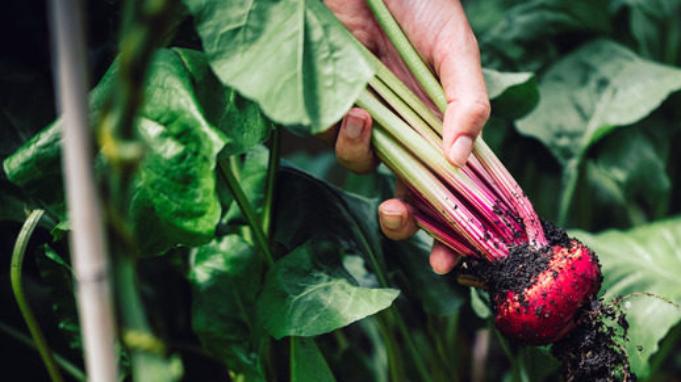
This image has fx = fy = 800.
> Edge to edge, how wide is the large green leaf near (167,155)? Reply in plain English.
The large green leaf near (167,155): about 13.1 cm.
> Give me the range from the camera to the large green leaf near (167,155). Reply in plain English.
About 43.7 cm from the camera.
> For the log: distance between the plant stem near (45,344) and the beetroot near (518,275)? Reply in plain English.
Straight line: 31.3 cm.
